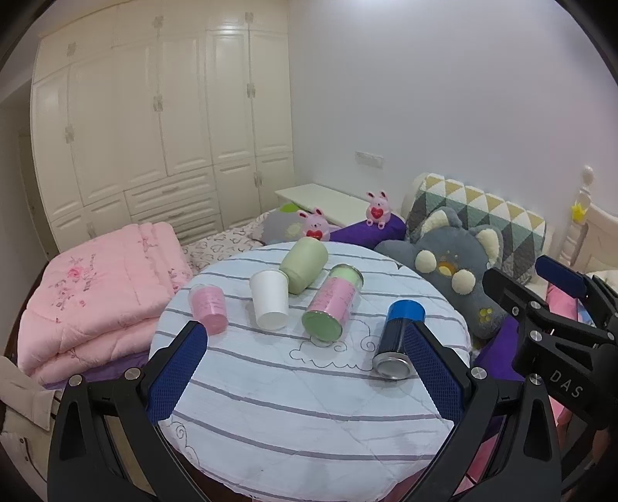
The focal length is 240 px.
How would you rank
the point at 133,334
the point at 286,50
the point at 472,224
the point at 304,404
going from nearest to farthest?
the point at 304,404 < the point at 133,334 < the point at 472,224 < the point at 286,50

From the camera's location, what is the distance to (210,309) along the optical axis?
1.171ft

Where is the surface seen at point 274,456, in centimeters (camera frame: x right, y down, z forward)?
(-3.3, 23.1, 19.8)

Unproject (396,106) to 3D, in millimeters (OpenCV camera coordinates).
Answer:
(539, -864, 1118)

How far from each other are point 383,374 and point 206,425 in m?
0.249

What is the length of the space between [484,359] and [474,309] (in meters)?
0.227

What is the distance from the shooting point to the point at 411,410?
23.7 cm

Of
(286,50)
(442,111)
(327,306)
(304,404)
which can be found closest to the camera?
(304,404)

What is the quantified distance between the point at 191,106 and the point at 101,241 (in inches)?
47.85

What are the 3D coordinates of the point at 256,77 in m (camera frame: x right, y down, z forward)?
(-0.412, -1.543, 1.627)

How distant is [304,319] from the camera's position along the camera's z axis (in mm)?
355

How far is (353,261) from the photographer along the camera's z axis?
54.6cm

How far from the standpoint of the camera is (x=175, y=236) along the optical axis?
4.254 feet

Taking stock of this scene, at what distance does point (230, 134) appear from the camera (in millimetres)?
1762

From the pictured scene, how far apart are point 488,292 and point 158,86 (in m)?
2.119

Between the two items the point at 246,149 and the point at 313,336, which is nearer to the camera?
the point at 313,336

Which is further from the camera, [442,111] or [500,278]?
[442,111]

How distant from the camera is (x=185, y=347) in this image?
3.42 inches

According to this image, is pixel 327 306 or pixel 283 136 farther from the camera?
pixel 283 136

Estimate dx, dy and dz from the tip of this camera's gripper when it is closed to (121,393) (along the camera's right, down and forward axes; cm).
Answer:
(-6.0, 1.1, -8.0)

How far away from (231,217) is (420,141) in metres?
1.671

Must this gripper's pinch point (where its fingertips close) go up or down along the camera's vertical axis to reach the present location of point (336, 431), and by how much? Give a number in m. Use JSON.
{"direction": "down", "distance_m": 0.178}

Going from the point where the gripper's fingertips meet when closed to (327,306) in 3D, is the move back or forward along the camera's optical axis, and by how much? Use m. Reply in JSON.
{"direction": "forward", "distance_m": 0.211}

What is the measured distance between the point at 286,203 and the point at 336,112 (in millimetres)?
803

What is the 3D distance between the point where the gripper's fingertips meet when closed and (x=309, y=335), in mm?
260

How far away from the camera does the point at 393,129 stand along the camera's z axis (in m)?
1.209

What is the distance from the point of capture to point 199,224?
6.338 ft
